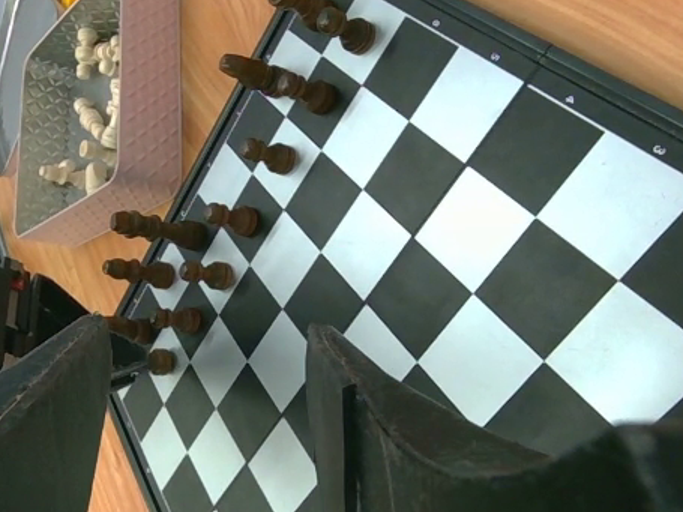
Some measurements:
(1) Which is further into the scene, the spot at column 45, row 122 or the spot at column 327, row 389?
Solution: the spot at column 45, row 122
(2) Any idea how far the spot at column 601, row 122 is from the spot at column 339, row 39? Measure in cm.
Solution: 12.4 centimeters
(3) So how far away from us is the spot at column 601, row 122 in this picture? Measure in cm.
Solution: 23.2 centimeters
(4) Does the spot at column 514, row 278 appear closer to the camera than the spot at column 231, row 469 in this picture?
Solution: yep
